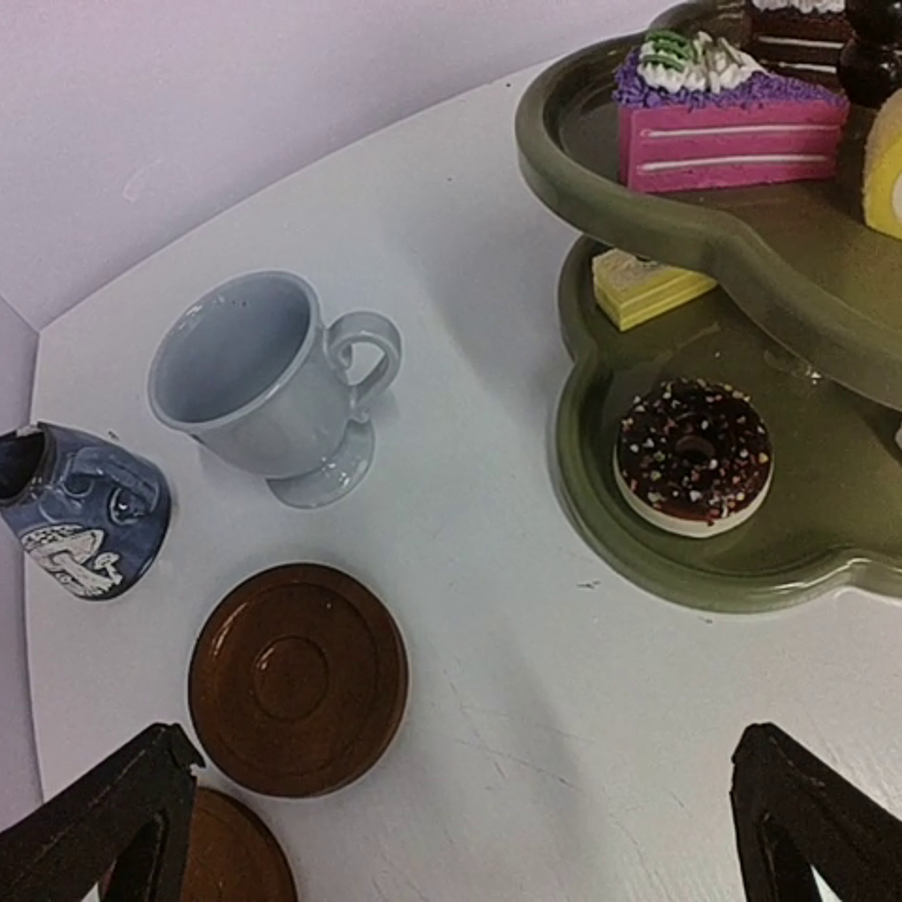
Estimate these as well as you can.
[request] If the pale blue cup swapped spots with whatever lies at the centre of the frame, would the pale blue cup head left or right?
1: left 2: right
[reply] 2
[request] Is the pale blue cup's pixel x-coordinate less than half the image width?
1: no 2: yes
[reply] 2
